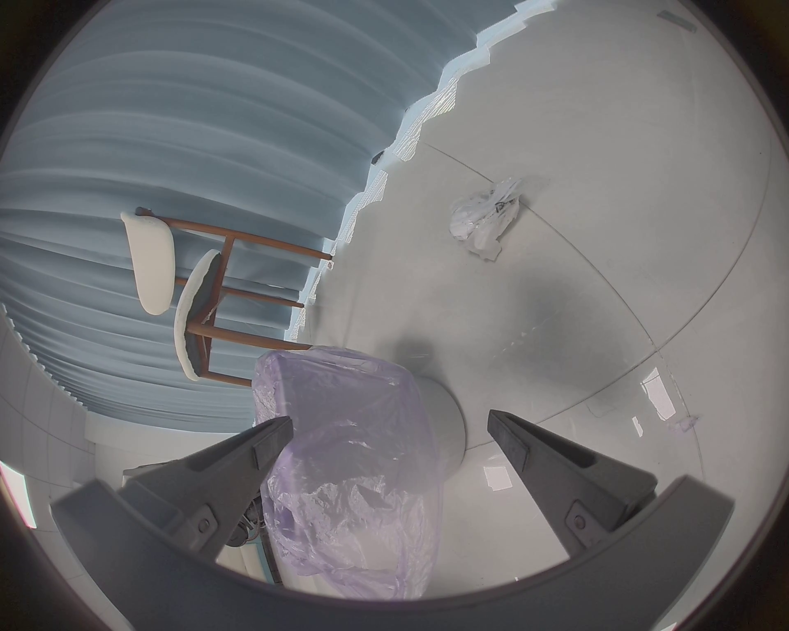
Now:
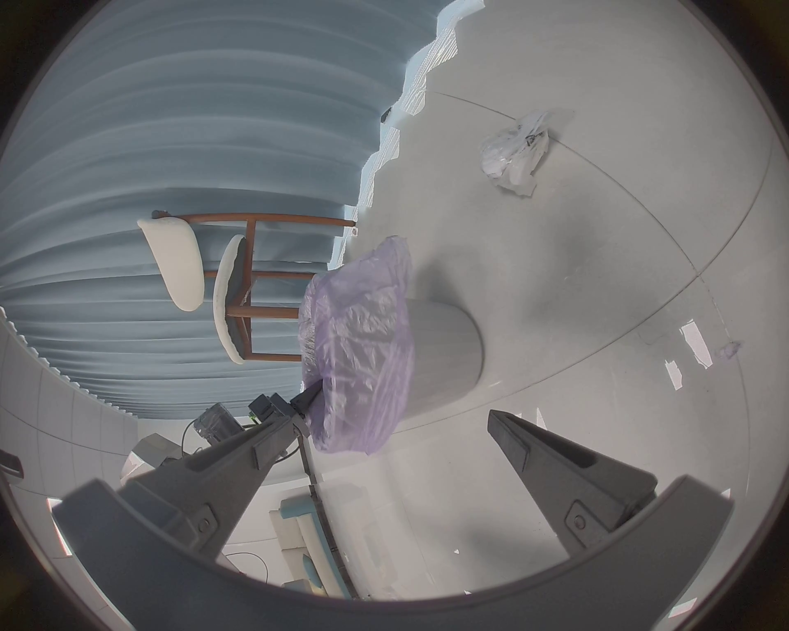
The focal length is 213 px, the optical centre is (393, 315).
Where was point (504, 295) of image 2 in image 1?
[458, 355]
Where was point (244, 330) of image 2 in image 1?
[203, 348]
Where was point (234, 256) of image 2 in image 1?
[205, 271]
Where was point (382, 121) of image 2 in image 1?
[373, 162]
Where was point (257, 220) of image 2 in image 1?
[235, 237]
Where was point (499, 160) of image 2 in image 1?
[467, 224]
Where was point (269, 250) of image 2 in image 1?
[243, 269]
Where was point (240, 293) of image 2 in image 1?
[204, 310]
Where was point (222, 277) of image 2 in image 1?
[189, 292]
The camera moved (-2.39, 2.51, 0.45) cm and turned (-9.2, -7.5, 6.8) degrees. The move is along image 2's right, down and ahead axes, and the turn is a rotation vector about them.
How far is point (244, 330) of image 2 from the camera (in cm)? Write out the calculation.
Match in image 1: (203, 348)
Lens distortion: too large to triangulate
Estimated depth: about 59.6 cm
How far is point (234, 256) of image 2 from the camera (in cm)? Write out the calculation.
Match in image 1: (205, 271)
Lens distortion: too large to triangulate
Estimated depth: about 47.9 cm
